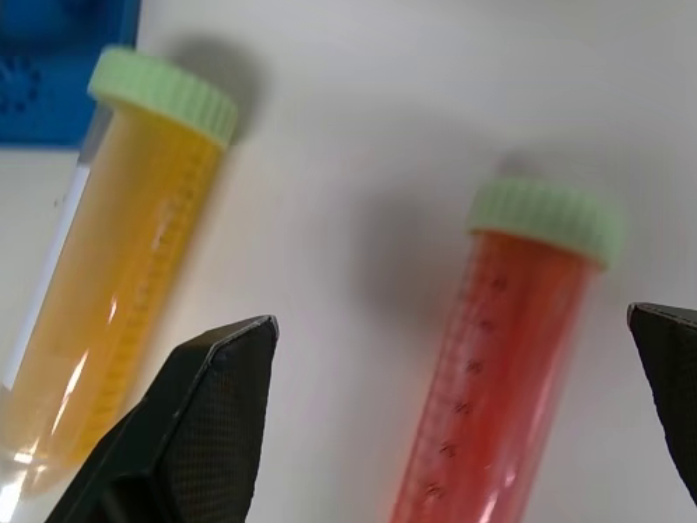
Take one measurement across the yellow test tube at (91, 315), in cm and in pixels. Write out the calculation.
Physical size ≈ 12.1 cm
Edges: (23, 522), (174, 67)
Size in the image = √((174 − 23)² + (522 − 67)²) = 479 px
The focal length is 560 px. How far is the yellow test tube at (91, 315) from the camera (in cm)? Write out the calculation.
Depth = focal length × physical size ÷ size in the image = 560 × 12.1 ÷ 479 = 14.1 cm
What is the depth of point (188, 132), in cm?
13.4
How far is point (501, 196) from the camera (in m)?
0.121
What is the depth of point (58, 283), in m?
0.133
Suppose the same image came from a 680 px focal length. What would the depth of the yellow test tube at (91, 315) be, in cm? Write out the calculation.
Depth = focal length × physical size ÷ size in the image = 680 × 12.1 ÷ 479 = 17.2 cm
